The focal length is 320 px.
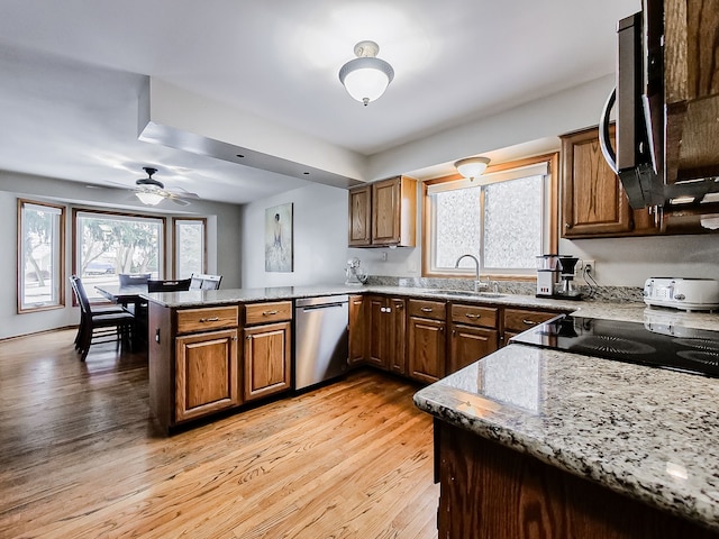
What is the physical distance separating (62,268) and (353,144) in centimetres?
540

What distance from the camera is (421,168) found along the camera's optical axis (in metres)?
3.21

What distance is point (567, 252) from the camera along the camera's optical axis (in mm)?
2547

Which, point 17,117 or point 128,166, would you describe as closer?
point 17,117

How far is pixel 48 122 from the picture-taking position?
115 inches

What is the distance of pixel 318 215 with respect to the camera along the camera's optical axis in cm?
476

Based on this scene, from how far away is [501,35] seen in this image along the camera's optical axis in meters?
1.79

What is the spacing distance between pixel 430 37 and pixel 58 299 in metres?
6.74

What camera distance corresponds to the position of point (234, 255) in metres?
6.72

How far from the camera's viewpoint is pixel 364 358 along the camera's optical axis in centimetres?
334

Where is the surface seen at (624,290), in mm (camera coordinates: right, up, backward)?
(1861, -146, -2281)

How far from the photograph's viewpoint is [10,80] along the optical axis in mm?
2250

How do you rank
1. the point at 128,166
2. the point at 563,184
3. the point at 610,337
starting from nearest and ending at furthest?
the point at 610,337 < the point at 563,184 < the point at 128,166

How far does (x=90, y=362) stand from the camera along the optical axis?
3686mm

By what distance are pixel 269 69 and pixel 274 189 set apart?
327 cm

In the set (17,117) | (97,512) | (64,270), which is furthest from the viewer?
(64,270)

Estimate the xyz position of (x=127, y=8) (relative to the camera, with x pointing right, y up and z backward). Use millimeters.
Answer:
(-1148, 1292, -1604)

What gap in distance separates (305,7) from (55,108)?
244cm

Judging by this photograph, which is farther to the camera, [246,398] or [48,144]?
[48,144]

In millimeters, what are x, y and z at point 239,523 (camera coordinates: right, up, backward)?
(-526, -1118, -1425)

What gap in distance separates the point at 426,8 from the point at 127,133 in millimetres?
2946

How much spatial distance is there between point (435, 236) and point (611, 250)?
1.58 m

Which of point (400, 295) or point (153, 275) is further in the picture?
point (153, 275)
